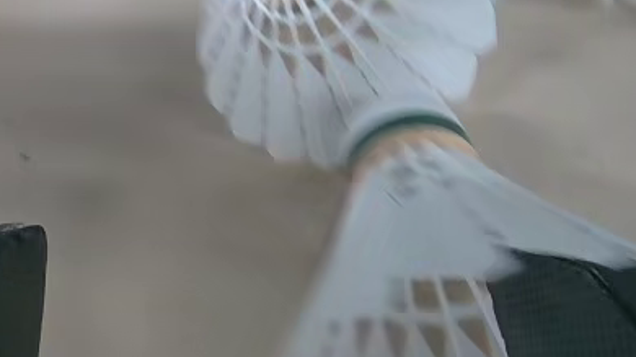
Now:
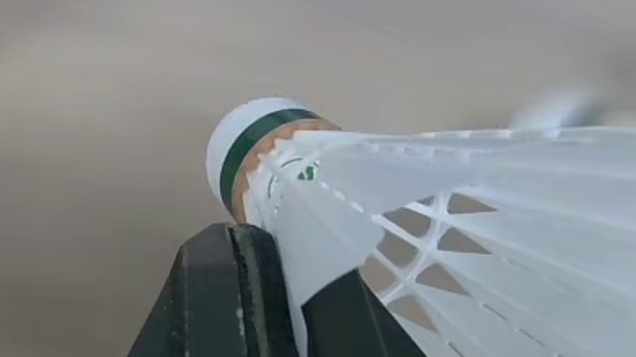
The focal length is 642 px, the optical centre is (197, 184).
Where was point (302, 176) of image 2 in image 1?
moved
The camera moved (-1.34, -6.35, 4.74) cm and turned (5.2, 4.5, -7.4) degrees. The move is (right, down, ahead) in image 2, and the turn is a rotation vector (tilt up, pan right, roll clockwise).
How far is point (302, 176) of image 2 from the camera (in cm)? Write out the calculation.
Same point in image 1: it moved, so can't triangulate
Depth: about 9.5 cm
